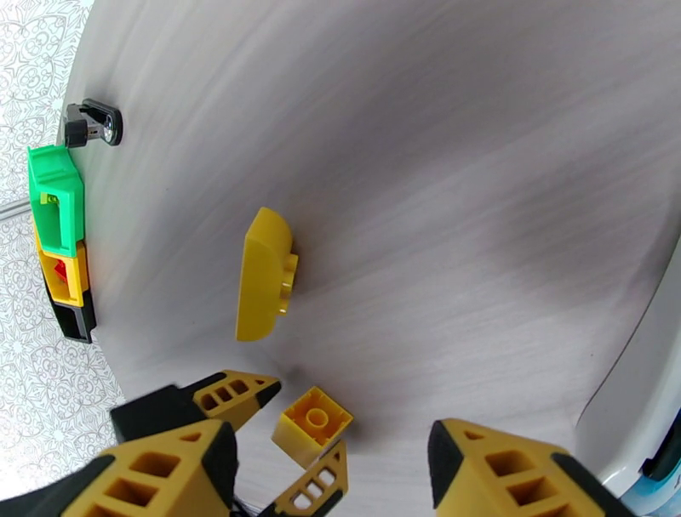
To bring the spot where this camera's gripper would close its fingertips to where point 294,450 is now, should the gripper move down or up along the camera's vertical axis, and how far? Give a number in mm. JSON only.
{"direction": "down", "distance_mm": 62}

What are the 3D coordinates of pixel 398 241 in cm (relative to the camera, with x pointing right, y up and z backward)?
(2.5, 0.9, -15.0)

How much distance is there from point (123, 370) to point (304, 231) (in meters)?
0.57

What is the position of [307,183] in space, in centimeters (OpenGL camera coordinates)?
(-1.5, 3.8, -16.9)

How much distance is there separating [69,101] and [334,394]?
0.58 meters

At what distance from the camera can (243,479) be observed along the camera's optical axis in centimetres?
36.3

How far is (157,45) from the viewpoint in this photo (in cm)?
21.2

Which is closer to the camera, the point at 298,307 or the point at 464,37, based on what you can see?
the point at 464,37

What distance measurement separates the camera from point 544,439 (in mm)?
132

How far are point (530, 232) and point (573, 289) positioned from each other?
28 millimetres

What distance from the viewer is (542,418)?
0.429 feet

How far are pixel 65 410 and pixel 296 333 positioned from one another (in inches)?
30.68

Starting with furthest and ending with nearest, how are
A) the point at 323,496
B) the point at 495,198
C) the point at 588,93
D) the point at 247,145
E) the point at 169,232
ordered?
the point at 169,232 → the point at 247,145 → the point at 323,496 → the point at 495,198 → the point at 588,93

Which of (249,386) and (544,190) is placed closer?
(544,190)

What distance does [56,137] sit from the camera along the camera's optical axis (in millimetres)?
506

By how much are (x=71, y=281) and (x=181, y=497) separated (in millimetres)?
583

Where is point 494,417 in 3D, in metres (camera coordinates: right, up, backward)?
(0.073, -0.073, -0.146)

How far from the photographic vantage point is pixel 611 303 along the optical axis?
0.10 meters

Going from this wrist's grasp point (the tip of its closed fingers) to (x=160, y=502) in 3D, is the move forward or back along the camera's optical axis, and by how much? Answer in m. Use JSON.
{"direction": "back", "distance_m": 0.041}

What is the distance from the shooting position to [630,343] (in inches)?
3.90

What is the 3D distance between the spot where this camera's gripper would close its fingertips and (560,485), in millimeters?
59

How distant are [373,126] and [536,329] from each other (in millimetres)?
106

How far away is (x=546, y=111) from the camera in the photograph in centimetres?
9.9

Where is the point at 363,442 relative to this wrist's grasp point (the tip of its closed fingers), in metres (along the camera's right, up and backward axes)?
(0.013, -0.064, -0.116)

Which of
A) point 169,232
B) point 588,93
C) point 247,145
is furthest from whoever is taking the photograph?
point 169,232

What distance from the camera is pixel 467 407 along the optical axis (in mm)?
153
